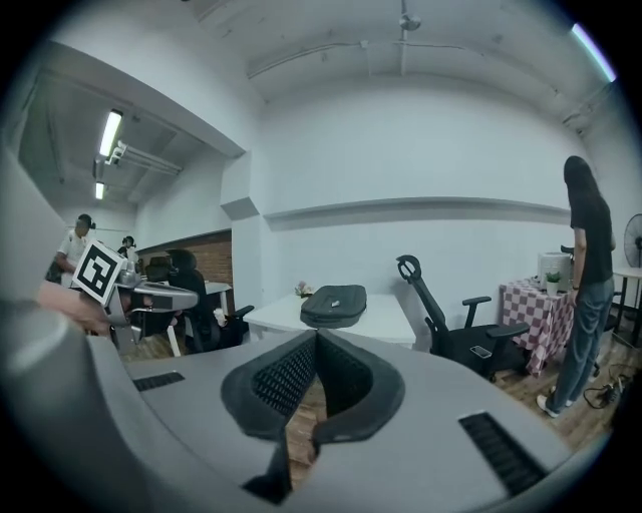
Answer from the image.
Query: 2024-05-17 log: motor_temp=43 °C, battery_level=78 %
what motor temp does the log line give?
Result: 43 °c
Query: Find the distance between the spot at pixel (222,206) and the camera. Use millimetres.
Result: 1347 millimetres
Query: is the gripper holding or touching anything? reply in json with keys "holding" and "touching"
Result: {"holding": null, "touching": null}
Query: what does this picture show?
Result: a gripper camera's fisheye view of an office-like room with tables, black chairs and a few people.
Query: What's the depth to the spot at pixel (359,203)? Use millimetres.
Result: 1204 millimetres
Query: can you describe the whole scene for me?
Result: it's a wide fisheye view of a white-walled room with a wood-look floor, a white table with a dark bag on it, and some black office chairs. a person with long dark hair stands on the right by a table with a checkered cloth, and there are more people in the background on the left. grey gripper parts fill the bottom of the view.
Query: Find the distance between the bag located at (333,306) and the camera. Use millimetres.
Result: 786 millimetres
